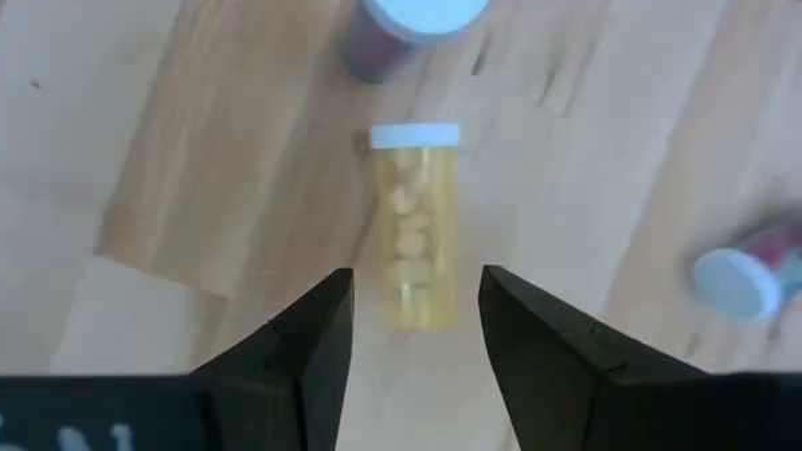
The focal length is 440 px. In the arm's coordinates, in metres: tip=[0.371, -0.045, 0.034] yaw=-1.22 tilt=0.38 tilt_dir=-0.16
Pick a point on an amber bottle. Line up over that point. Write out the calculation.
Amber bottle: pixel (413, 227)
Spot straight below the gripper: (390, 264)
Offset right in the picture ~ 0.007 m
Offset up in the picture ~ 0.012 m
Picture right, in the arm's axes = (cos(yaw), sin(yaw)) = (cos(-1.22), sin(-1.22)) = (0.344, -0.939)
Picture up, in the arm's axes = (-sin(yaw), cos(yaw)) = (0.939, 0.344)
Move = offset right * picture right + offset up * picture up = 0.007 * (0.344, -0.939) + 0.012 * (0.939, 0.344) = (0.014, -0.002) m
New position = tip + move = (0.371, -0.045) + (0.014, -0.002) = (0.385, -0.047) m
Length of the move = sqrt(0.014**2 + (-0.002)**2) = 0.014 m
Lined up already (within 0.02 m)? 0.014 < 0.02, so yes
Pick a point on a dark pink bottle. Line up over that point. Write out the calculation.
Dark pink bottle: pixel (413, 10)
Spot straight below the gripper: (390, 264)
Offset right in the picture ~ -0.009 m (as if seen from straight overhead; perspective puts the point's pixel right of the landing spot)
Offset up in the picture ~ 0.058 m
Picture right, in the arm's axes = (cos(yaw), sin(yaw)) = (cos(-1.22), sin(-1.22)) = (0.344, -0.939)
Picture up, in the arm's axes = (-sin(yaw), cos(yaw)) = (0.939, 0.344)
Move = offset right * picture right + offset up * picture up = -0.009 * (0.344, -0.939) + 0.058 * (0.939, 0.344) = (0.051, 0.028) m
New position = tip + move = (0.371, -0.045) + (0.051, 0.028) = (0.422, -0.017) m
Length of the move = sqrt(0.051**2 + 0.028**2) = 0.058 m
Lined up already (within 0.02 m)? 0.058 >= 0.02, so no
